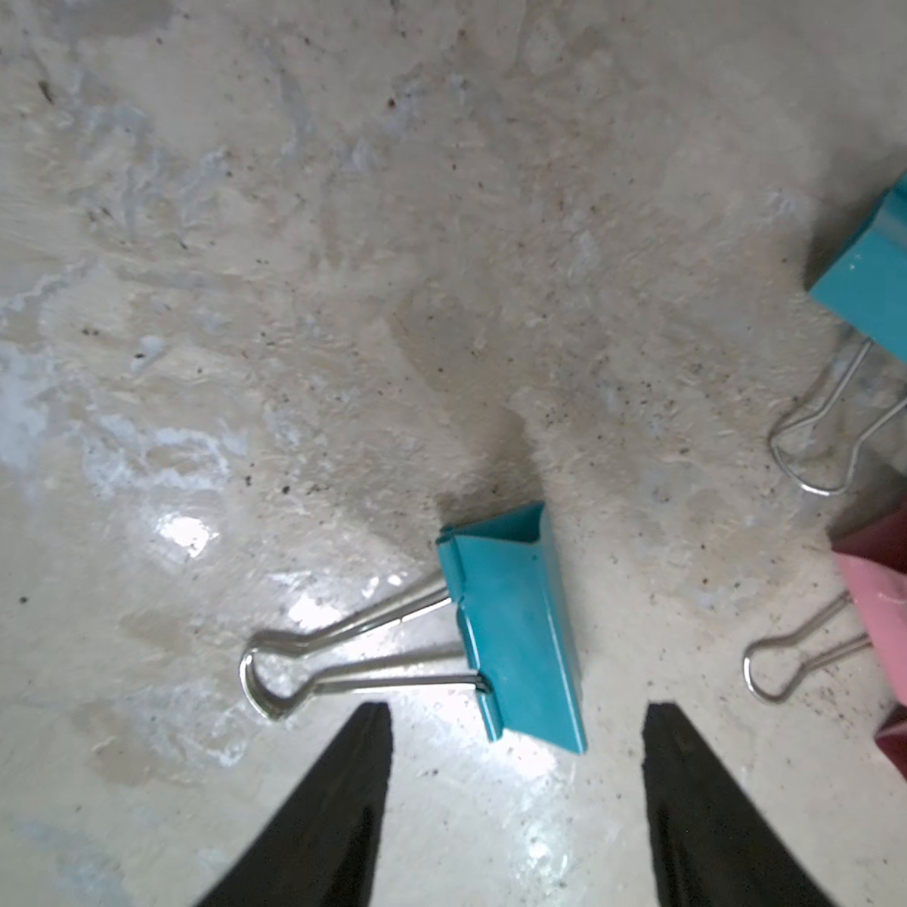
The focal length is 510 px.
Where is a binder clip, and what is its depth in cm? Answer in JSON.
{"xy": [497, 555], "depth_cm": 10.9}
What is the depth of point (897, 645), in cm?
12.7
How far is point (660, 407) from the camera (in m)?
0.115
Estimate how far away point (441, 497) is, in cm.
11.5
